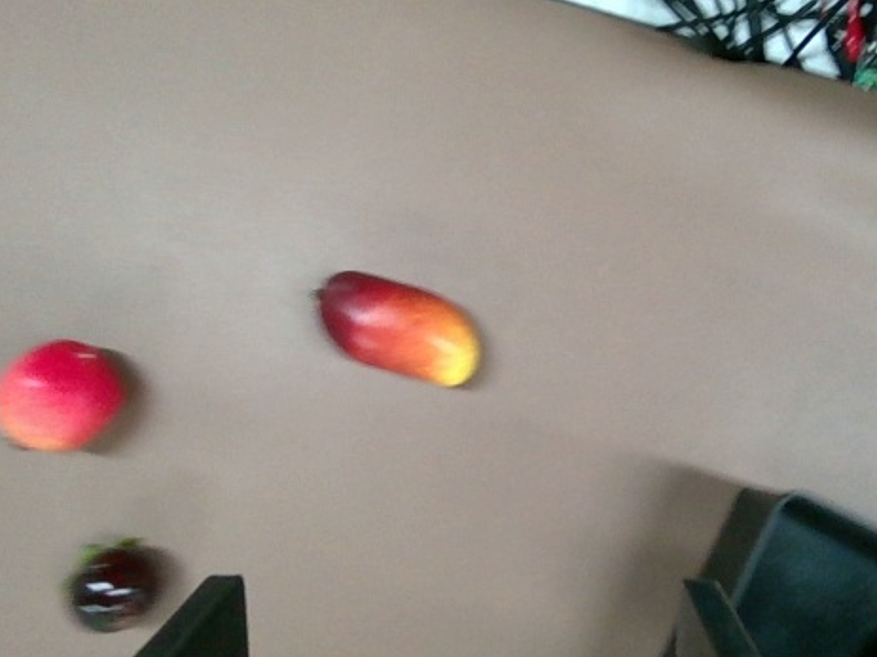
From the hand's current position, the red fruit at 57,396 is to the left.
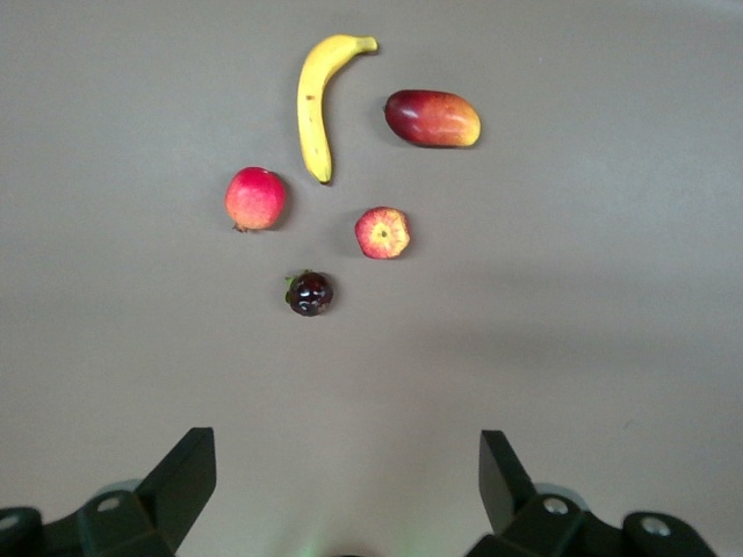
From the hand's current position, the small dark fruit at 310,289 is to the left.
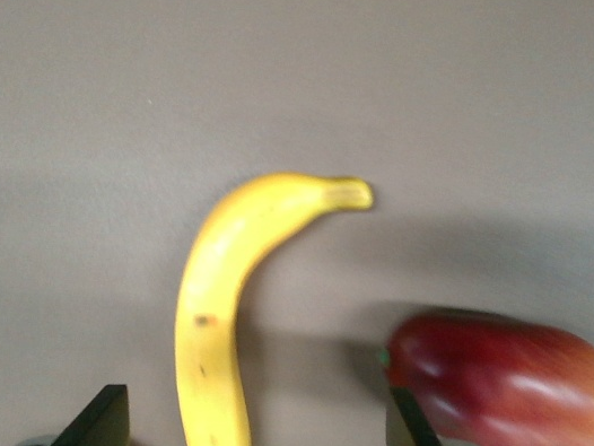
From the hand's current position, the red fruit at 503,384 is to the right.
